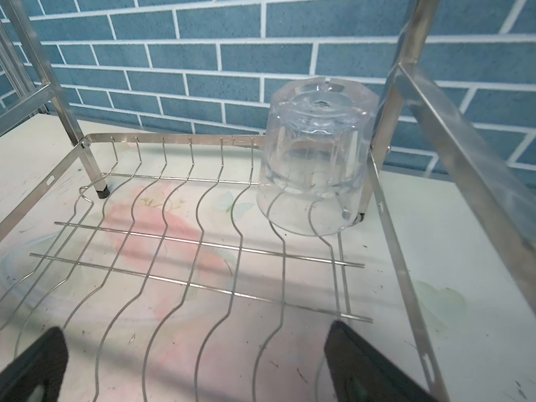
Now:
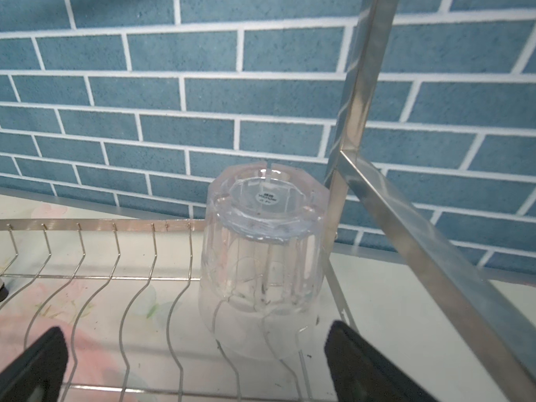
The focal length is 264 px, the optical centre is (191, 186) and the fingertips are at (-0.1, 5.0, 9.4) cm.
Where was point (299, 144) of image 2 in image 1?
[378, 66]
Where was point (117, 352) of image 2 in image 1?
[195, 224]
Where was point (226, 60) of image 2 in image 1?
out of view
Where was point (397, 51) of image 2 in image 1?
out of view
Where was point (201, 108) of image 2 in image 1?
[280, 33]
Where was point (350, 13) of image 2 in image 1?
out of view
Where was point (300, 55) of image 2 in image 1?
out of view
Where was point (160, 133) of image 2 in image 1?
[238, 62]
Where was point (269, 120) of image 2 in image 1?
[349, 42]
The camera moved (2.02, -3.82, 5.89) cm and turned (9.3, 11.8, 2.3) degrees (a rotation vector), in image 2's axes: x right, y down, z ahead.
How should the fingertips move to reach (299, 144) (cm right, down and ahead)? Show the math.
Match in image 1: (378, 66)
Lens distortion: small, but non-square pixels can throw off triangulation
Estimated depth: about 28.9 cm
Right of the camera: about 11.7 cm
Down from the camera: about -4.3 cm
Offset = (right, down, depth) - fingertips = (11.7, -4.3, 28.9) - (-0.1, 5.0, 9.4) = (11.8, -9.3, 19.5) cm
Between the fingers? no
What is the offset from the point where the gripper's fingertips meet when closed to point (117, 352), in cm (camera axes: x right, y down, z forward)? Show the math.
Match in image 1: (195, 224)
Lens distortion: small, but non-square pixels can throw off triangulation
Estimated depth: about 22.4 cm
Right of the camera: about -6.3 cm
Down from the camera: about 13.2 cm
Offset = (right, down, depth) - fingertips = (-6.3, 13.2, 22.4) - (-0.1, 5.0, 9.4) = (-6.2, 8.2, 13.0) cm
Between the fingers? no
